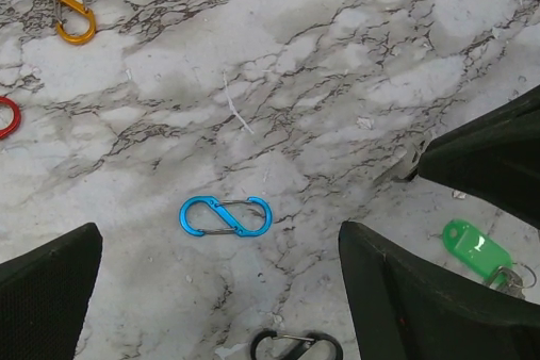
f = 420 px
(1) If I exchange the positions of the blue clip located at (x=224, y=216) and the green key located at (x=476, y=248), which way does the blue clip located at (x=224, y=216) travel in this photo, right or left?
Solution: right
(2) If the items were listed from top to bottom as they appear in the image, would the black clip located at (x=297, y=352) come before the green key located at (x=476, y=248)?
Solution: no
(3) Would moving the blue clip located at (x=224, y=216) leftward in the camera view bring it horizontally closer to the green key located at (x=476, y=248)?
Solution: no
